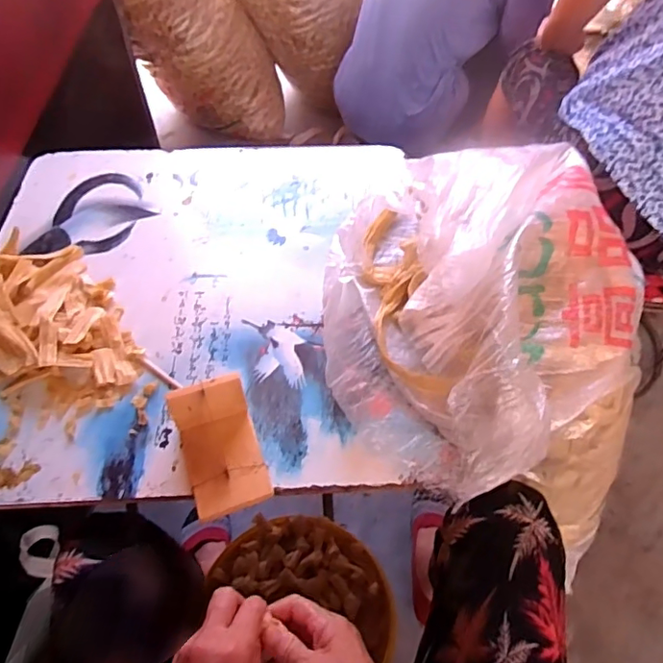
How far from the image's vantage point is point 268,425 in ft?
1.90

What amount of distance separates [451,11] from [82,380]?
1.08m

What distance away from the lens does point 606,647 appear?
862 mm

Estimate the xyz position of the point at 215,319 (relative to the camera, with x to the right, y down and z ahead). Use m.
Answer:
(-0.142, -0.015, 0.668)

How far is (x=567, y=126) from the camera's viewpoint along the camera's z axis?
2.870 feet

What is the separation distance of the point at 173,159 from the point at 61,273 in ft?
0.90

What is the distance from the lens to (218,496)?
0.52 metres

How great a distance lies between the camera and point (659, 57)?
750 mm

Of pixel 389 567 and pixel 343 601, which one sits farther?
pixel 389 567

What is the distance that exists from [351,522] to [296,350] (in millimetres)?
491

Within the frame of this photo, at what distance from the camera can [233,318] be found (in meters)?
0.67

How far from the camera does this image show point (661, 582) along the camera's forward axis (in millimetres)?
909

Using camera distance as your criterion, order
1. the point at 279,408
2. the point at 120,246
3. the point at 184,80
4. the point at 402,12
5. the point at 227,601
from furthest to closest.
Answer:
the point at 184,80, the point at 402,12, the point at 120,246, the point at 279,408, the point at 227,601

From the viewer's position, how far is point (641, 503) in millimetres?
984

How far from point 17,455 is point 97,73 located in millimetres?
990

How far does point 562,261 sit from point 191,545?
721 mm

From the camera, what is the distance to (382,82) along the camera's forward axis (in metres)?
1.27

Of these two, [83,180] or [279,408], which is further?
[83,180]

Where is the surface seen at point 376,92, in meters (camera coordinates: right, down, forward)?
(0.106, -0.565, 1.286)

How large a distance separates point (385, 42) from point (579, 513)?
3.502ft

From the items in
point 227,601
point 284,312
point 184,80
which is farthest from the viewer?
point 184,80

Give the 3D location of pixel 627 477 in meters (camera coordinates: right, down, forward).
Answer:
(0.559, 0.275, 1.026)
